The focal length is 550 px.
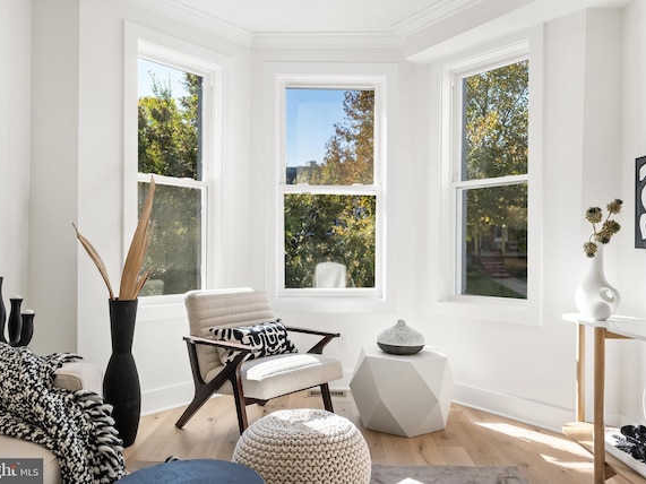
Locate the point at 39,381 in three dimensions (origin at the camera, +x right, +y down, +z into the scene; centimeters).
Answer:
(-105, 52, 205)

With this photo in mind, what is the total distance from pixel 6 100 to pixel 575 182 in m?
3.29

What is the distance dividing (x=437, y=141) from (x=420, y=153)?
17 centimetres

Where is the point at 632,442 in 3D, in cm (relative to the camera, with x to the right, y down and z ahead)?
(143, 93, 254)

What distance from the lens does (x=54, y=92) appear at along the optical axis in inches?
129

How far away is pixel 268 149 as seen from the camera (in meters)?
4.29

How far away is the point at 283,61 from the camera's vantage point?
430 centimetres

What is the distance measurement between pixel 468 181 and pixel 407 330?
130cm

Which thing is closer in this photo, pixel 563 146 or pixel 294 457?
pixel 294 457

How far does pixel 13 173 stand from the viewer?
3071 mm

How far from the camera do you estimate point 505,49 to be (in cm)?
372

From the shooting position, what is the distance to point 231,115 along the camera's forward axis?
4185mm

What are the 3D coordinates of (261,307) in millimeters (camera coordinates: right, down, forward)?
(-412, 439, 3724)

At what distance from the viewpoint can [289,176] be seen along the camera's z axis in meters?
4.40

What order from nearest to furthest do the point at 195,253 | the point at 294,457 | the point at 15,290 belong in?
the point at 294,457 < the point at 15,290 < the point at 195,253

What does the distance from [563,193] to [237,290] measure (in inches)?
85.6

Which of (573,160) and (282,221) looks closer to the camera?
(573,160)

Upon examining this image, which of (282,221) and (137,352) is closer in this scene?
(137,352)

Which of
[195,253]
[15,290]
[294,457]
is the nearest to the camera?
[294,457]

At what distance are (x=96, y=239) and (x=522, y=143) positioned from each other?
2826mm

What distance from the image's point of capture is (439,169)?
413 cm

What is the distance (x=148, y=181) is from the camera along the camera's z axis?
3.75m

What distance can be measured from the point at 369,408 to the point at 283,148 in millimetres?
2128
